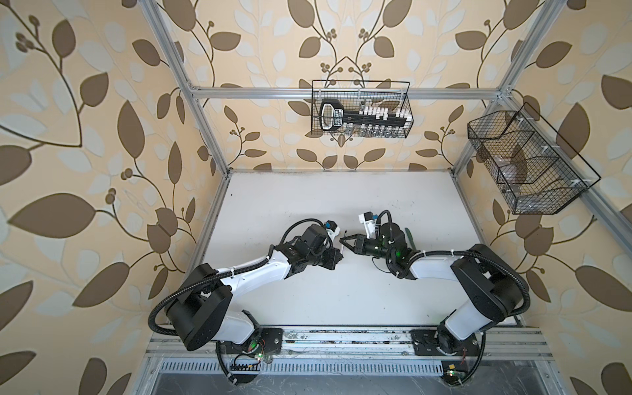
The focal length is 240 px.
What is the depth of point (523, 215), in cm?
87.0
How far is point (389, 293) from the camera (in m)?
0.864
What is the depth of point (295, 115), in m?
1.016
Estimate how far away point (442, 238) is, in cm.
99.5
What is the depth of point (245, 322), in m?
0.622
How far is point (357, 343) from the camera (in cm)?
76.1
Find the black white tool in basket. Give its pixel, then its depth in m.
(332, 115), 0.847 m
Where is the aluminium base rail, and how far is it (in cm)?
(307, 351), 73.8 cm
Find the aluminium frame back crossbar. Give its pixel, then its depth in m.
(193, 92), 0.923 m
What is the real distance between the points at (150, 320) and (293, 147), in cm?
88.1
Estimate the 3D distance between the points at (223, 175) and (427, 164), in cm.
105.0
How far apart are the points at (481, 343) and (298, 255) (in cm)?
60.5
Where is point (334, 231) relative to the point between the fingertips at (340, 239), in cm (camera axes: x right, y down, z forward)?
-2.4, -3.9, -8.0
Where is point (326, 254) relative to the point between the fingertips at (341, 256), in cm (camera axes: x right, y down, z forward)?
-5.4, -3.1, -10.0
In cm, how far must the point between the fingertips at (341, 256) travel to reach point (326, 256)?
11.9
